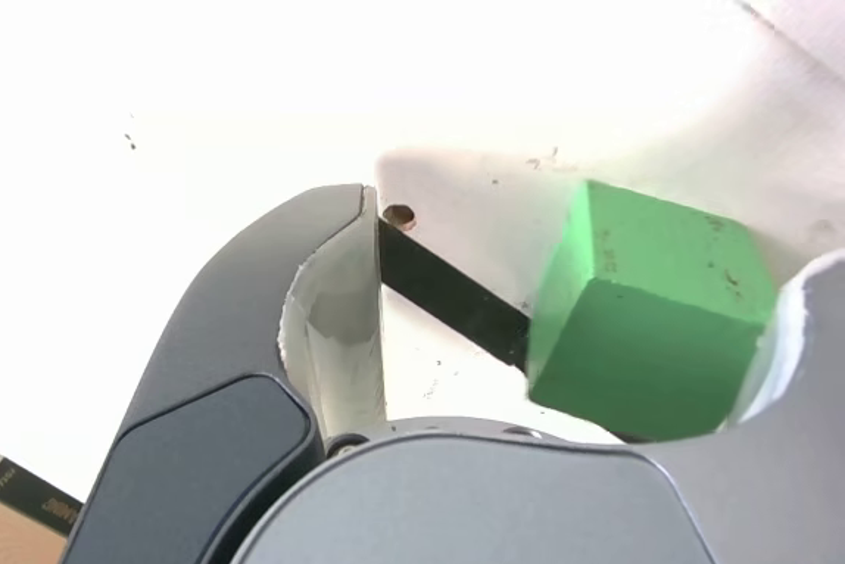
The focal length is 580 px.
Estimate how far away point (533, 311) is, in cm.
16.6
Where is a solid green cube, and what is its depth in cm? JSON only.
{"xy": [657, 298], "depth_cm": 11.1}
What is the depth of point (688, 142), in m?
0.130
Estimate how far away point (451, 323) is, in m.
0.181
